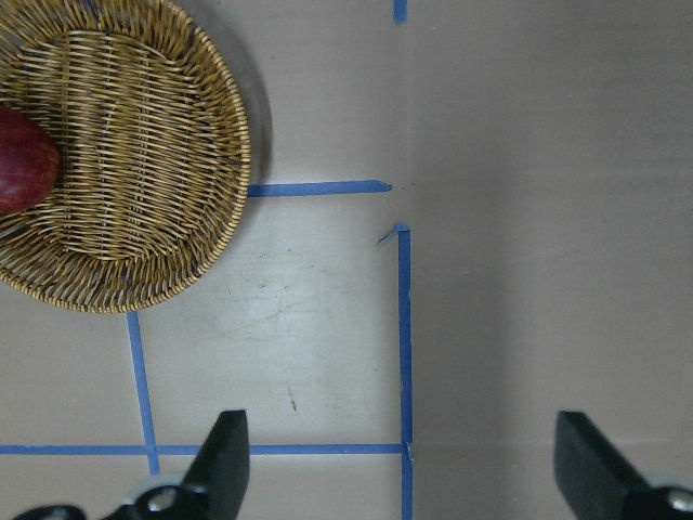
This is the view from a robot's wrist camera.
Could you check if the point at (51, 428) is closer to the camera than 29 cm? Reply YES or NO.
NO
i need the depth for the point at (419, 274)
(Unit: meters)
About 0.423 m.
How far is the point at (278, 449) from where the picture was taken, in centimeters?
Roughly 47.0 cm.
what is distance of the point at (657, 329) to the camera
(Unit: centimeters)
It's about 42.6 cm away.
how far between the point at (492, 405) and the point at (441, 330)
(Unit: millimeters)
The distance is about 85 mm.
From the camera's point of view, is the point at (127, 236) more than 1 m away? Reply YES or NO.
NO
